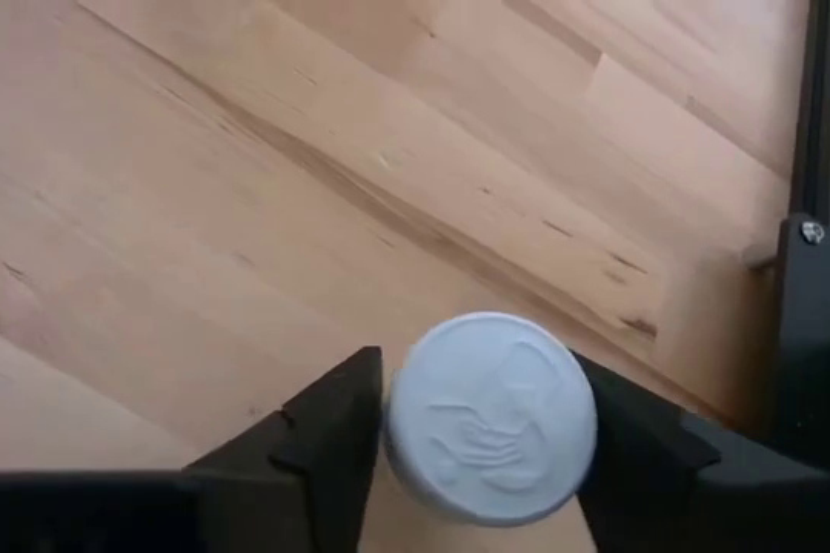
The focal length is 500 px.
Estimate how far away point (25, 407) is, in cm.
11.5
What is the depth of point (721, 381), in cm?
18.6
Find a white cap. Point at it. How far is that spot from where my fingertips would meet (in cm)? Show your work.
Where the fingertips would meet: pixel (475, 364), depth ≈ 10.9 cm
White cap: pixel (491, 412), depth ≈ 7.7 cm
Ahead = object depth - fingertip depth = 7.7 - 10.9 = -3.2 cm
Right of the fingertips ≈ -0.1 cm
Down from the fingertips ≈ 0.2 cm
Total distance = sqrt(ahead^2 + right^2 + down^2) = sqrt((-3.2)^2 + (-0.1)^2 + 0.2^2) = 3.2 cm
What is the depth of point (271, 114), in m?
0.165
